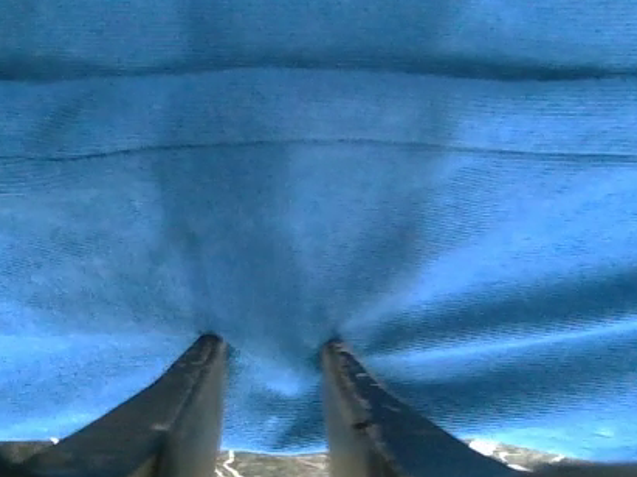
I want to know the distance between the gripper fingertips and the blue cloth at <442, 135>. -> ~7.1 centimetres.
